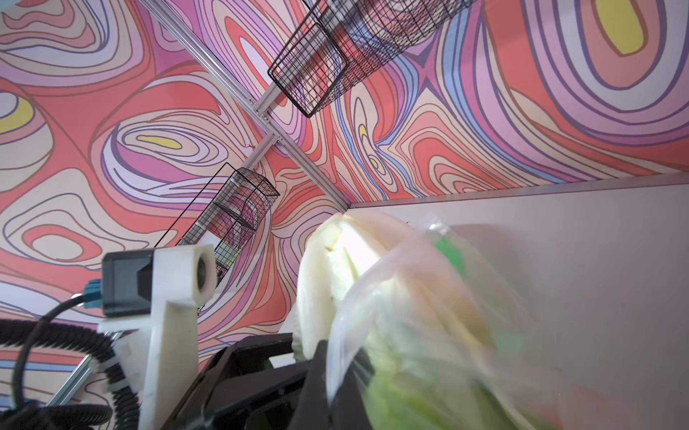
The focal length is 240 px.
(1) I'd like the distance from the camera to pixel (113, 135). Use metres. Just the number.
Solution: 0.622
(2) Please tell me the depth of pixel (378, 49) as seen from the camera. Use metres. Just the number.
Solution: 0.434
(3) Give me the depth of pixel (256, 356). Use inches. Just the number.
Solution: 6.2
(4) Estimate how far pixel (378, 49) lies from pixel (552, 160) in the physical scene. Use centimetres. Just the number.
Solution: 36.3
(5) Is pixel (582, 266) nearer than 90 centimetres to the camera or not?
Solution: yes
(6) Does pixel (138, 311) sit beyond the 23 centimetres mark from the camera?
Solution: no
